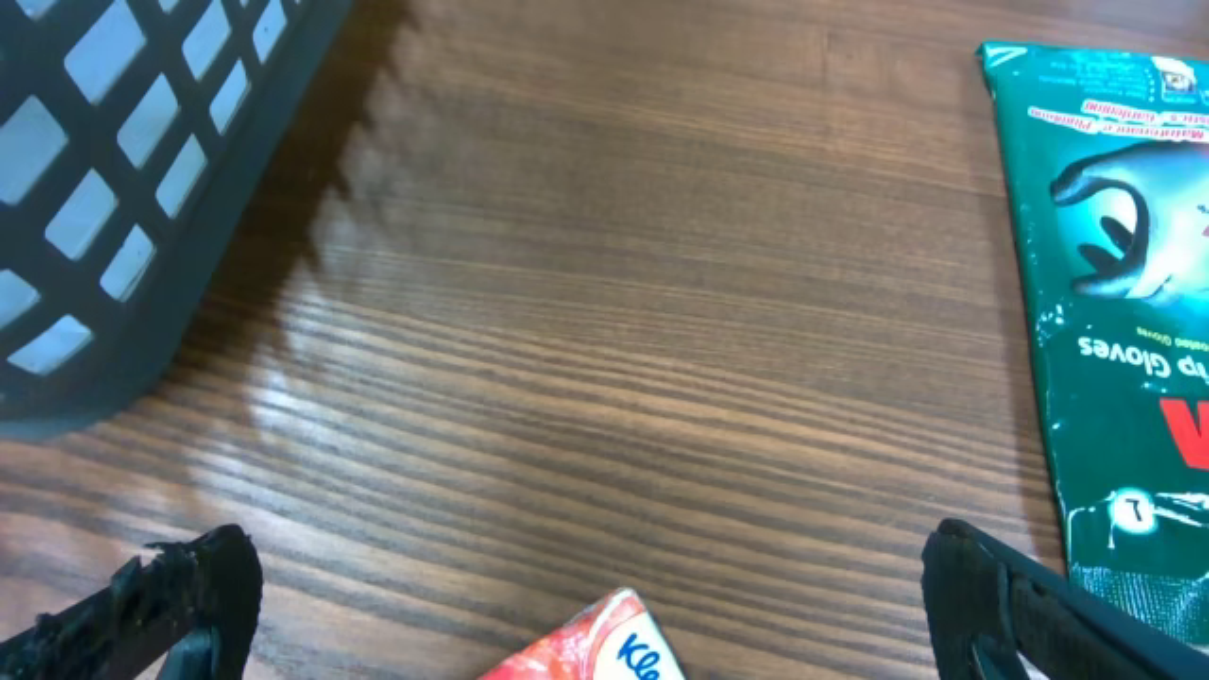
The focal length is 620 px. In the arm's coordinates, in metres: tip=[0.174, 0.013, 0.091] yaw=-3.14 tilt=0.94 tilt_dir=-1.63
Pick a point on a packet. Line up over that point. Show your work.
Packet: at (1117, 284)
Where the gripper would land: (572, 611)
Error right in the image ~ 0.223 m
Error up in the image ~ 0.128 m
Image right, in the arm's axes = (cos(yaw), sin(yaw)) = (cos(-3.14), sin(-3.14)) = (-1.000, -0.002)
Image up, in the arm's axes = (-sin(yaw), cos(yaw)) = (0.002, -1.000)
Move = error right * image right + error up * image up = 0.223 * (-1.000, -0.002) + 0.128 * (0.002, -1.000) = (-0.223, -0.128) m
New position = tip + move = (0.174, 0.013) + (-0.223, -0.128) = (-0.049, -0.115) m
Length of the move = sqrt((-0.223)**2 + (-0.128)**2) = 0.257 m
Lined up before moving (within 0.02 m)? 0.257 >= 0.02, so no
